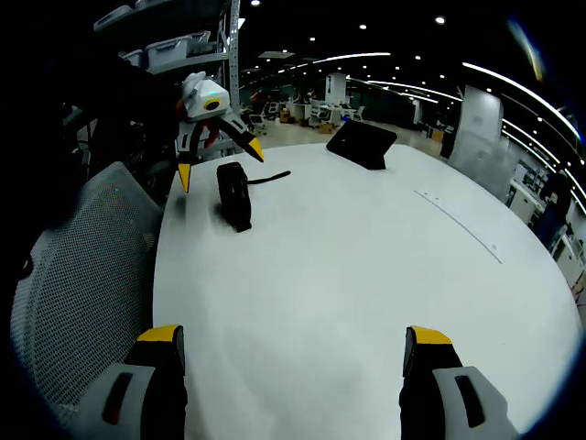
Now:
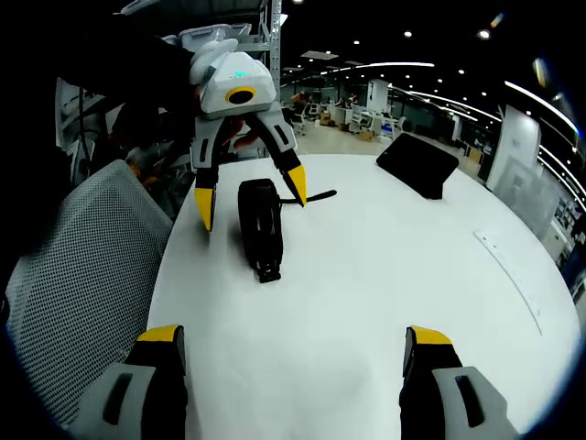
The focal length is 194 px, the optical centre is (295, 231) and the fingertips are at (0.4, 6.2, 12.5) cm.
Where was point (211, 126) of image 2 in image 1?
[190, 126]
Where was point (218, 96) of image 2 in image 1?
[200, 106]
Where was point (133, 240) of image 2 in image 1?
[133, 224]
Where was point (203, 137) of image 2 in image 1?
[184, 133]
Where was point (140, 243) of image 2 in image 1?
[138, 227]
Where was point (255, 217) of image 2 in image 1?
[230, 185]
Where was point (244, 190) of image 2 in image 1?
[220, 171]
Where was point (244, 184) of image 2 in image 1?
[220, 167]
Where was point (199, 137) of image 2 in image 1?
[181, 133]
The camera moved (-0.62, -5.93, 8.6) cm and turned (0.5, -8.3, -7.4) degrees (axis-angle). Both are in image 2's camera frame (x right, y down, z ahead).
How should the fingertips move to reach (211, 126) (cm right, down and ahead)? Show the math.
In image 1: (190, 126)
Lens distortion: too large to triangulate
Estimated depth ≈ 17.7 cm
Right of the camera ≈ -9.3 cm
Down from the camera ≈ -11.6 cm
Offset = (right, down, depth) - fingertips = (-9.3, -11.6, 17.7) - (0.4, 6.2, 12.5) = (-9.7, -17.8, 5.2) cm
Would the fingertips close on that exact spot? no
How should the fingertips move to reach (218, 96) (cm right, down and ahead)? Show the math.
In image 1: (200, 106)
Lens distortion: too large to triangulate
Estimated depth ≈ 13.2 cm
Right of the camera ≈ -6.8 cm
Down from the camera ≈ -12.0 cm
Offset = (right, down, depth) - fingertips = (-6.8, -12.0, 13.2) - (0.4, 6.2, 12.5) = (-7.2, -18.2, 0.7) cm
Would the fingertips close on that exact spot? no
